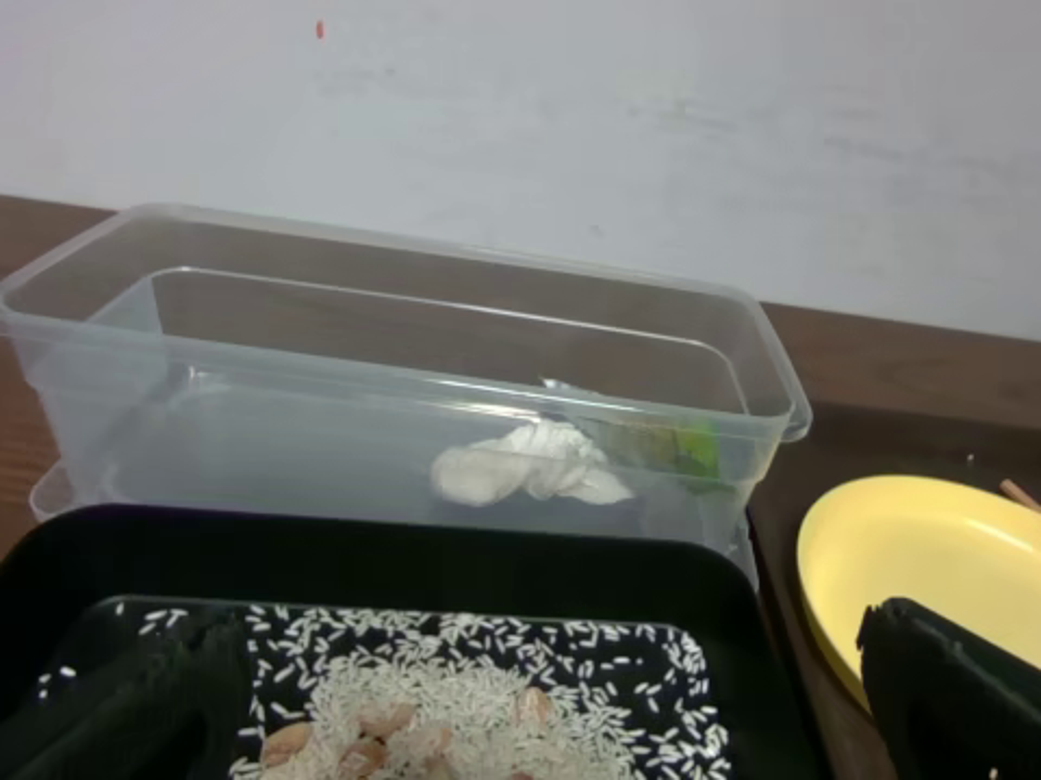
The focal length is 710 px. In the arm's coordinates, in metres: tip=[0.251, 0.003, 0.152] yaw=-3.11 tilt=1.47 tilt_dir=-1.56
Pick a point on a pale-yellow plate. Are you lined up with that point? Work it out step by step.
Pale-yellow plate: pixel (916, 538)
Where the gripper would land if lowered vertically: below the image
Error right in the image ~ 0.213 m
Error up in the image ~ 0.202 m
Image right, in the arm's axes = (cos(yaw), sin(yaw)) = (cos(-3.11), sin(-3.11)) = (-1.000, -0.032)
Image up, in the arm's axes = (-sin(yaw), cos(yaw)) = (0.032, -1.000)
Move = error right * image right + error up * image up = 0.213 * (-1.000, -0.032) + 0.202 * (0.032, -1.000) = (-0.207, -0.209) m
New position = tip + move = (0.251, 0.003) + (-0.207, -0.209) = (0.044, -0.206) m
Length of the move = sqrt((-0.207)**2 + (-0.209)**2) = 0.294 m
Lined up (within 0.02 m)? 0.294 >= 0.02, so no
